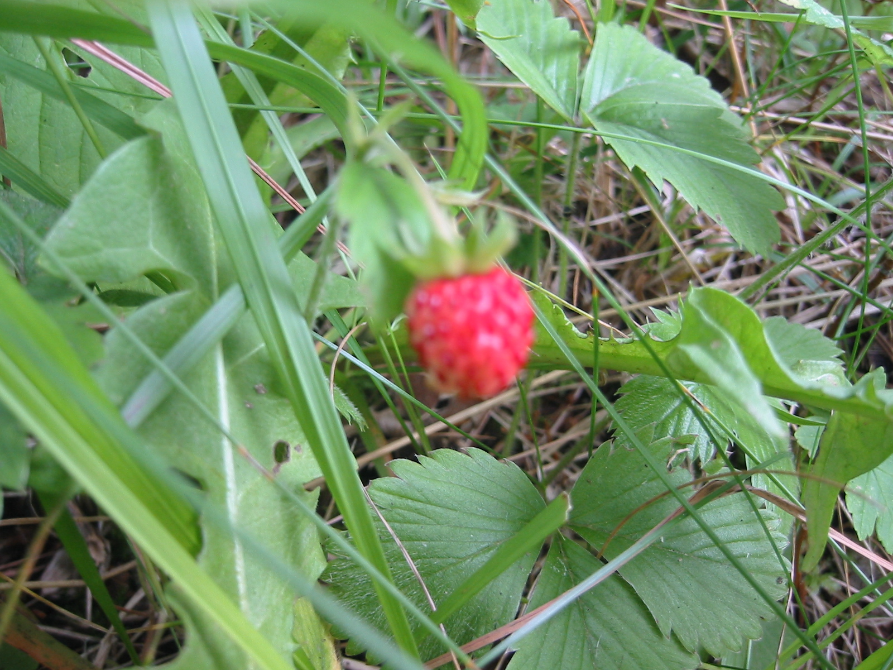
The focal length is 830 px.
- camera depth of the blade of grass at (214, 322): 9.6 centimetres.
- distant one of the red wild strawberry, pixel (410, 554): Pixel (410, 554).
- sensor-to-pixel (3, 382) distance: 7.9 centimetres.
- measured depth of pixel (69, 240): 9.3 centimetres.
